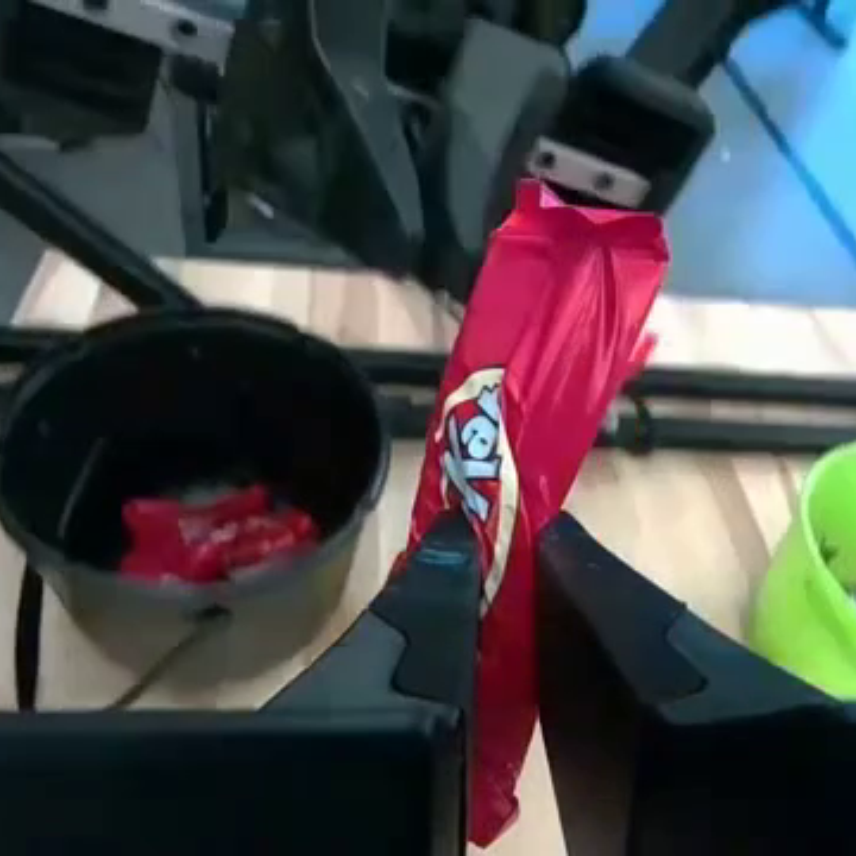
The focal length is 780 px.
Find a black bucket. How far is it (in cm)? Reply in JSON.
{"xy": [184, 403], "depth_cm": 43.8}
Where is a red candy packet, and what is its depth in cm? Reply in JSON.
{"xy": [552, 345], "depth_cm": 10.6}
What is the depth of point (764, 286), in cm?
231.1
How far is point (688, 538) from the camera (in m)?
0.528
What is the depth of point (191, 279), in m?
0.631
